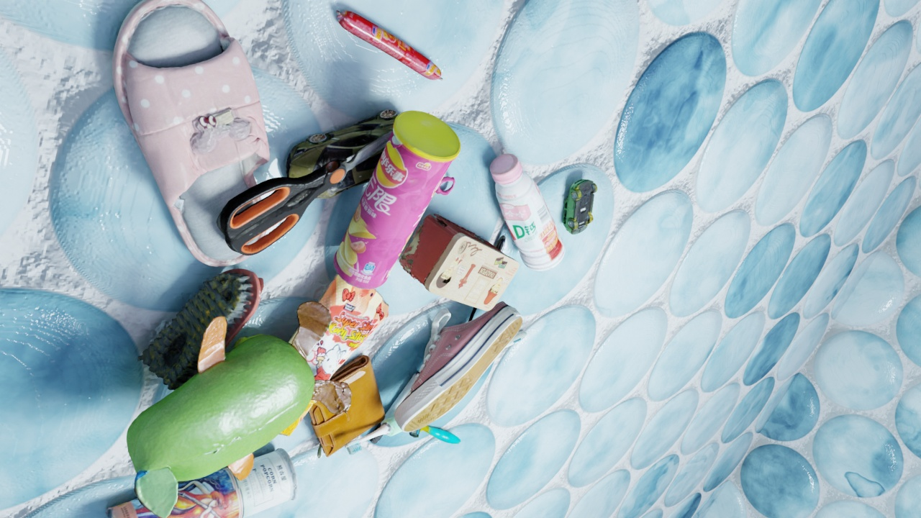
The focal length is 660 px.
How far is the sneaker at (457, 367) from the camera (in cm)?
96.6
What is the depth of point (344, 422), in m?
0.906
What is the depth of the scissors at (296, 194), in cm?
68.2
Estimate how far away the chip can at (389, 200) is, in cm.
71.9
